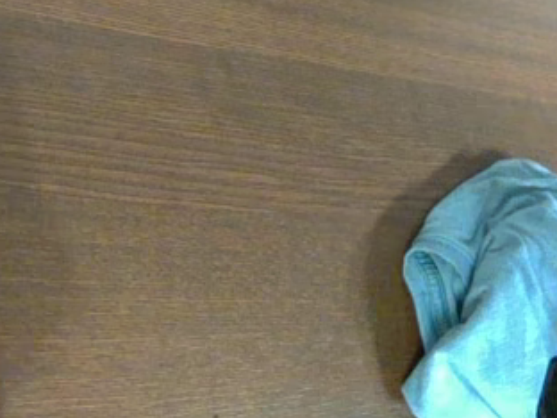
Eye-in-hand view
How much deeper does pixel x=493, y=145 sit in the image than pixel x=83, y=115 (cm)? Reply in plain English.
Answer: Approximately 11.8 centimetres.
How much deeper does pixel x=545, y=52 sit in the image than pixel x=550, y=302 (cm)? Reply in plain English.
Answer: Approximately 14.4 centimetres.
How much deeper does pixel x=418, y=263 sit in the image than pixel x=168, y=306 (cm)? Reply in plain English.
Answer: Approximately 6.3 centimetres.
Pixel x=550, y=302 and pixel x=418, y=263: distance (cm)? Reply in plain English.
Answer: About 7.9 centimetres apart.
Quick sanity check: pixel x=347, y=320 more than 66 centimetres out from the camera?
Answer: no
